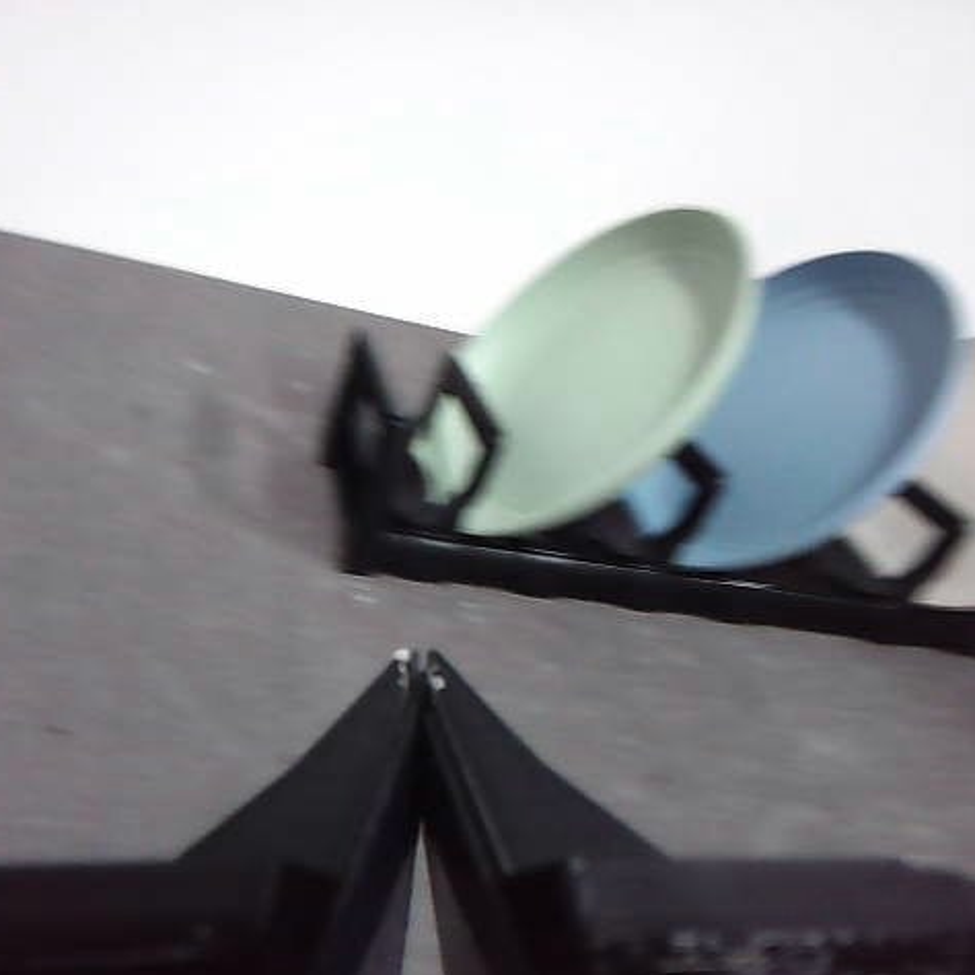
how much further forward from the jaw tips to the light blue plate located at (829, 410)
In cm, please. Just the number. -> 35.2
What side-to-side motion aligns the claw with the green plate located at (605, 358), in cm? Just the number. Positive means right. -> 9.7
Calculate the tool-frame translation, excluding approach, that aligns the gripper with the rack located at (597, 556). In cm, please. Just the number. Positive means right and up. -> (8.9, -12.0)
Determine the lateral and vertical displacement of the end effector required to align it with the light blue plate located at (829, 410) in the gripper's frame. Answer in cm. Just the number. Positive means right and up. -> (21.2, -5.6)
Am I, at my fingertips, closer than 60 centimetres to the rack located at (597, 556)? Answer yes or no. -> Yes
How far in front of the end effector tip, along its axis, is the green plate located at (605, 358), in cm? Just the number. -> 36.4
